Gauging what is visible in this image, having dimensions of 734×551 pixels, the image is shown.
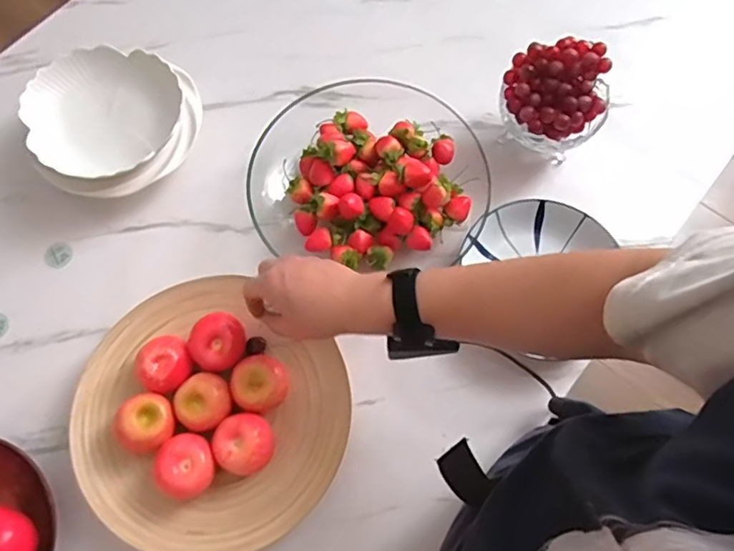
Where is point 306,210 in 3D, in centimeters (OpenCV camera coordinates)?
(-7.3, -7.8, 66.5)

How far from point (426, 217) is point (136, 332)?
14.12 inches

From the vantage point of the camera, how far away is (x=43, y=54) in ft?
2.667

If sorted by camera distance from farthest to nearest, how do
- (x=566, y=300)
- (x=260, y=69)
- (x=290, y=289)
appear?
(x=260, y=69), (x=290, y=289), (x=566, y=300)

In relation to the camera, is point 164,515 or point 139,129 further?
point 139,129

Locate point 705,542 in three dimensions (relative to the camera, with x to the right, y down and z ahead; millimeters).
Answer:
(123, 97, 200)

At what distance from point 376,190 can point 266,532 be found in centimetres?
39.1

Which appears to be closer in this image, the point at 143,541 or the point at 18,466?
the point at 143,541

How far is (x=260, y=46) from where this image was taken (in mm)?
809

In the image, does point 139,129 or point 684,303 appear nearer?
point 684,303

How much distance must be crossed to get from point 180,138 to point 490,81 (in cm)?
46.0

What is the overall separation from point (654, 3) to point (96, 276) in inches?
37.40

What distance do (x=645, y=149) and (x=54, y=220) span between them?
1.041 m

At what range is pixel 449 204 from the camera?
66.3cm

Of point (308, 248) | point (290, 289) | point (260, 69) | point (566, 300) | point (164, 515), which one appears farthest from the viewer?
point (260, 69)

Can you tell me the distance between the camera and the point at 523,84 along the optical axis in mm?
663

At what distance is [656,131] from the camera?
106.0 centimetres

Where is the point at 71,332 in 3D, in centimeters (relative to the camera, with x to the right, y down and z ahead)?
(-35.8, 6.9, 66.9)

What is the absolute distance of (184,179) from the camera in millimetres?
739

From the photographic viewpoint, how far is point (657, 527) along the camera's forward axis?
8.64 inches

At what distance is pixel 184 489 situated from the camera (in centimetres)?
54.2

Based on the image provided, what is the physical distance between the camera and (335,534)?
0.591 metres

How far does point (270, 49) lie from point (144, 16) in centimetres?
21.6
